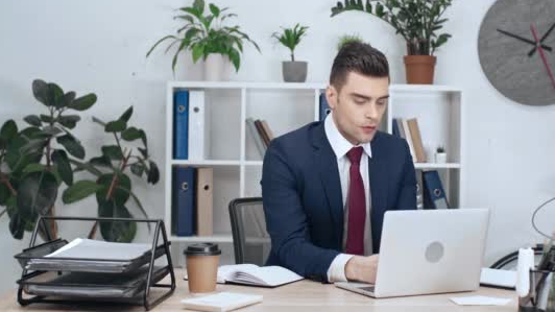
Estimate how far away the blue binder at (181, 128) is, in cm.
339.3
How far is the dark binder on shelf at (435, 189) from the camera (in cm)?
350.4
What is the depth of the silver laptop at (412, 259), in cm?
168.9
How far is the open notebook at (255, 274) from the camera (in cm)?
182.5
